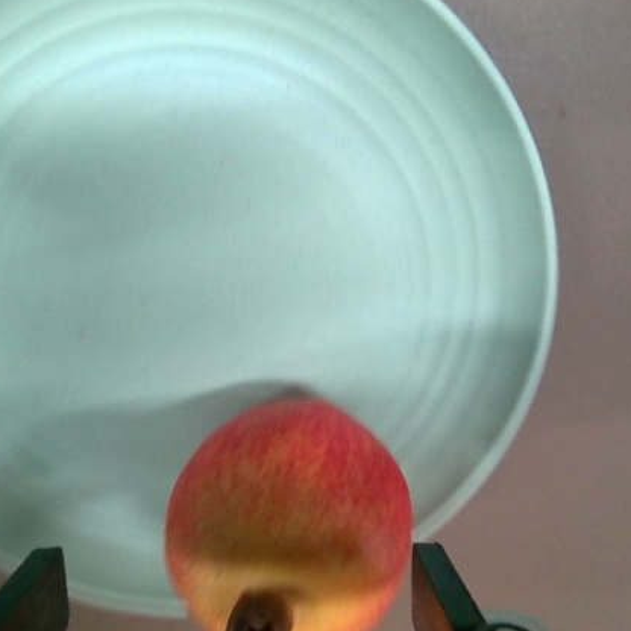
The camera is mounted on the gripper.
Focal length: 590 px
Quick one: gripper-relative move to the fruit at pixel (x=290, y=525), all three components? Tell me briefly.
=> The move is 14 mm to the right, 13 mm up and 8 mm back.
